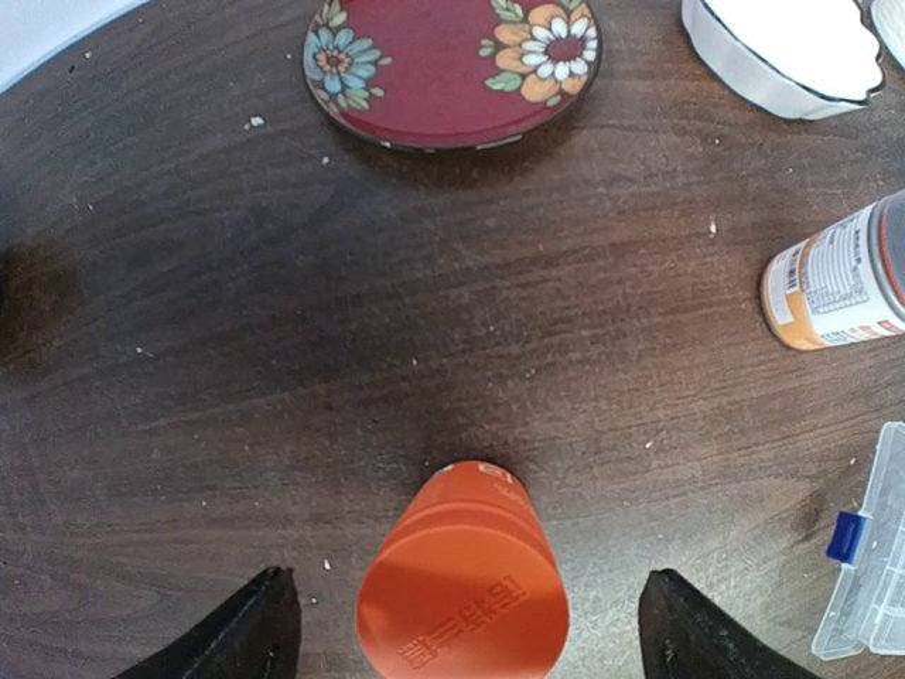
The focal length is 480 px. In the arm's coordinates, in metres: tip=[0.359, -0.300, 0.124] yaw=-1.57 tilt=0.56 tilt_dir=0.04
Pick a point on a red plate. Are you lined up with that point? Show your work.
Red plate: at (413, 74)
Going straight down, the gripper lands at: (471, 590)
Gap right in the picture ≈ -0.033 m
Gap up in the picture ≈ 0.215 m
Picture right, in the arm's axes = (cos(yaw), sin(yaw)) = (cos(-1.57), sin(-1.57)) = (0.001, -1.000)
Picture up, in the arm's axes = (-sin(yaw), cos(yaw)) = (1.000, 0.001)
Move = gap right * picture right + gap up * picture up = -0.033 * (0.001, -1.000) + 0.215 * (1.000, 0.001) = (0.215, 0.033) m
Goal = tip + move = (0.359, -0.300) + (0.215, 0.033) = (0.574, -0.267) m
Length of the move = sqrt(0.215^2 + 0.033^2) = 0.218 m
Lined up (within 0.02 m)? 0.218 >= 0.02, so no
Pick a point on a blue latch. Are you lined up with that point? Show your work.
Blue latch: at (850, 524)
Going straight down, the gripper lands at: (471, 590)
Gap right in the picture ≈ 0.190 m
Gap up in the picture ≈ -0.020 m (measured in the arm's xy plane; from this camera angle, the point appears above the landing spot)
Picture right, in the arm's axes = (cos(yaw), sin(yaw)) = (cos(-1.57), sin(-1.57)) = (0.001, -1.000)
Picture up, in the arm's axes = (-sin(yaw), cos(yaw)) = (1.000, 0.001)
Move = gap right * picture right + gap up * picture up = 0.190 * (0.001, -1.000) + (-0.020) * (1.000, 0.001) = (-0.020, -0.190) m
Goal = tip + move = (0.359, -0.300) + (-0.020, -0.190) = (0.339, -0.490) m
Length of the move = sqrt((-0.020)^2 + (-0.190)^2) = 0.191 m
Lined up (within 0.02 m)? 0.191 >= 0.02, so no
